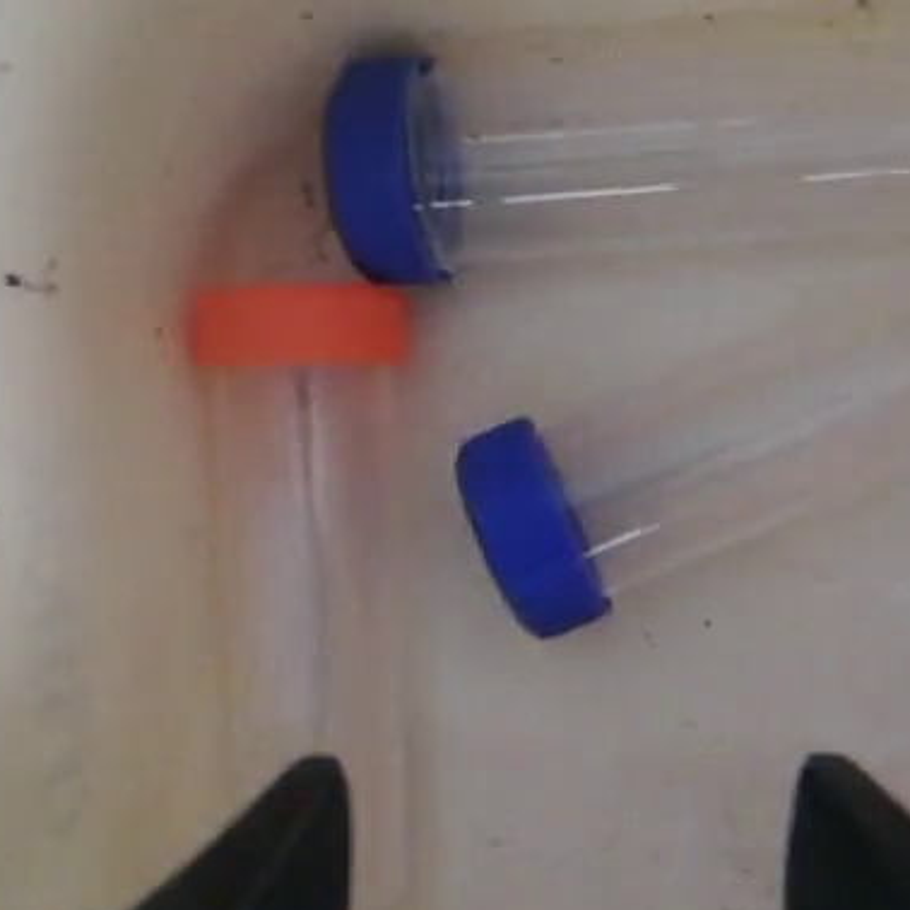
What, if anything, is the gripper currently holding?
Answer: Nothing
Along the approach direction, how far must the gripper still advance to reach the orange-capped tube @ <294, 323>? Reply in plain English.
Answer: Around 8.9 cm forward.
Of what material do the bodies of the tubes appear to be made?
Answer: The bodies of the tubes appear to be made of a transparent material, such as clear plastic or glass.
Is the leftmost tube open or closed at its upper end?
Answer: Closed
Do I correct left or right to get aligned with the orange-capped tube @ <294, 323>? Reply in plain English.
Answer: Left, that's it.
